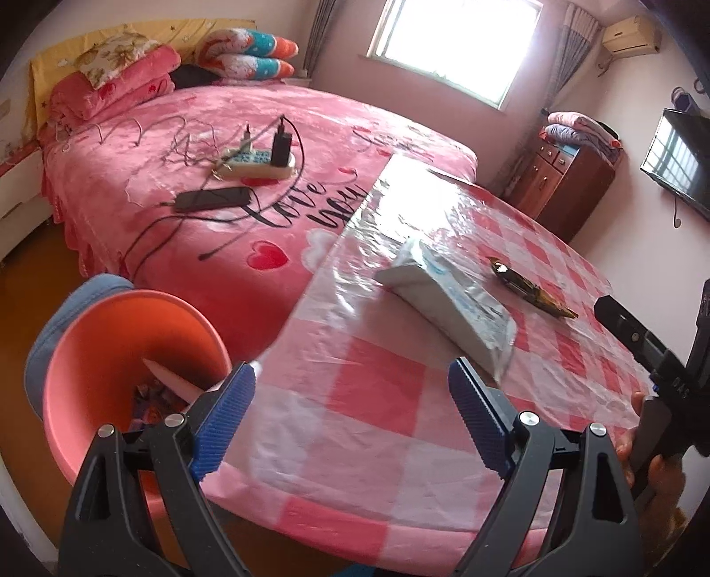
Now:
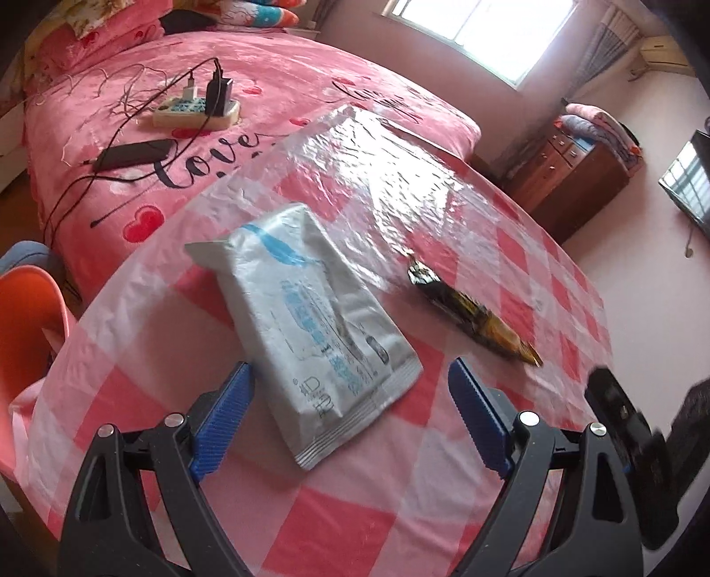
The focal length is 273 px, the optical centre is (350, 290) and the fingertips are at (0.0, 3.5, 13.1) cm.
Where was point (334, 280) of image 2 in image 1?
[460, 280]
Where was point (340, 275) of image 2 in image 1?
[461, 277]
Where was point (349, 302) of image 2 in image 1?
[473, 292]
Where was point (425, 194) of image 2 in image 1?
[475, 221]
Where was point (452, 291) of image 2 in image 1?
[518, 275]
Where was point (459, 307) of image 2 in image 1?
[524, 285]
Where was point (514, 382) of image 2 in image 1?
[563, 330]
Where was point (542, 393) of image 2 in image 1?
[582, 338]
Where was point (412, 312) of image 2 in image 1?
[500, 291]
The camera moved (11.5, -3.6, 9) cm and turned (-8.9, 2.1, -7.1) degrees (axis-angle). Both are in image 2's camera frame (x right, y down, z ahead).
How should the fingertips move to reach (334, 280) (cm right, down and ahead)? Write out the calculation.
Same point in image 1: (460, 280)
Lens distortion: too large to triangulate
Depth by eye ≈ 16.1 cm
Right of the camera = (x − centre x) × depth / focal length = (334 − 350) × 16.1 / 273 = -0.9 cm
Down from the camera = (y − centre y) × depth / focal length = (280 − 290) × 16.1 / 273 = -0.6 cm
From the fingertips = (right, down, depth) − fingertips = (-0.9, -0.6, 16.1) − (0.0, 3.5, 13.1) = (-0.9, -4.1, 3.0) cm
Between the fingers? no
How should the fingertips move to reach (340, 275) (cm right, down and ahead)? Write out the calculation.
Same point in image 1: (461, 277)
Lens distortion: too large to triangulate
Depth by eye ≈ 16.4 cm
Right of the camera = (x − centre x) × depth / focal length = (340 − 350) × 16.4 / 273 = -0.6 cm
Down from the camera = (y − centre y) × depth / focal length = (275 − 290) × 16.4 / 273 = -0.9 cm
From the fingertips = (right, down, depth) − fingertips = (-0.6, -0.9, 16.4) − (0.0, 3.5, 13.1) = (-0.6, -4.4, 3.3) cm
Between the fingers? no
